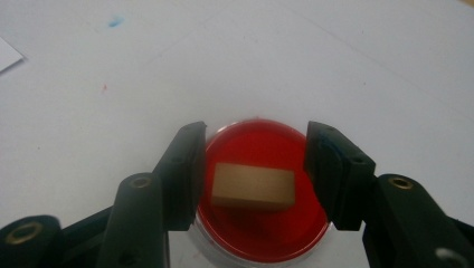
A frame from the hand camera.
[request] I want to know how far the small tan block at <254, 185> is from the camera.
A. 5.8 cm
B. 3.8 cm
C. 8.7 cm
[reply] C
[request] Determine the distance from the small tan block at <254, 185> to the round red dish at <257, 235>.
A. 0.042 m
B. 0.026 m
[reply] A
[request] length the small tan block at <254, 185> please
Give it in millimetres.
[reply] 29 mm
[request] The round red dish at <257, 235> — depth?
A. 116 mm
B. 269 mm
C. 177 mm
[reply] A
